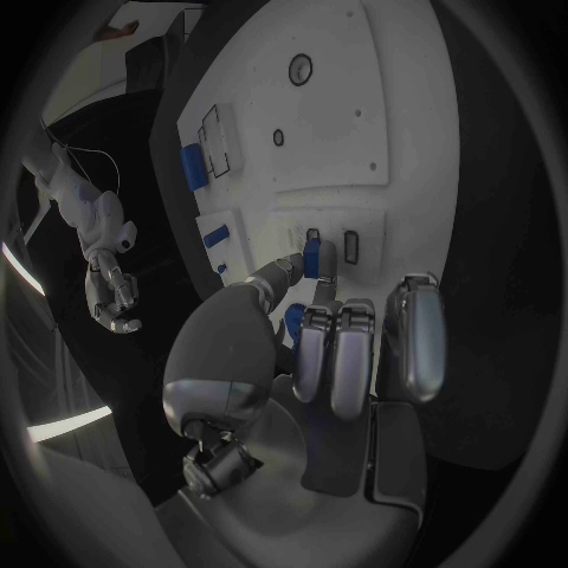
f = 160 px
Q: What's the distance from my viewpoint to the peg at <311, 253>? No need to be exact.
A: 13 centimeters
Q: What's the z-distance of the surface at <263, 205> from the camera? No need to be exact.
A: 18 centimeters
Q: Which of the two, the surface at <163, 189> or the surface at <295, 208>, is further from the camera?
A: the surface at <163, 189>
